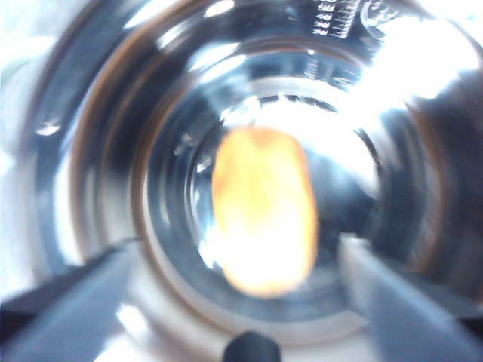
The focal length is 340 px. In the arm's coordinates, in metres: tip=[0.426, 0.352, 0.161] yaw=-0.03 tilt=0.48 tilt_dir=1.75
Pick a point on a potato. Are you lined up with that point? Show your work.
Potato: pixel (264, 201)
Spot straight below the gripper: (253, 239)
Gap right in the image ≈ 0.004 m
Gap up in the image ≈ 0.018 m
Image right, in the arm's axes = (cos(yaw), sin(yaw)) = (cos(-0.03), sin(-0.03)) = (1.000, -0.030)
Image up, in the arm's axes = (-sin(yaw), cos(yaw)) = (0.030, 1.000)
Move = gap right · image right + gap up · image up = 0.004 · (1.000, -0.030) + 0.018 · (0.030, 1.000) = (0.005, 0.018) m
Target = tip + move = (0.426, 0.352) + (0.005, 0.018) = (0.431, 0.370) m
Length of the move = √(0.005² + 0.018²) = 0.019 m
Lined up (within 0.02 m)? 0.019 < 0.02, so yes
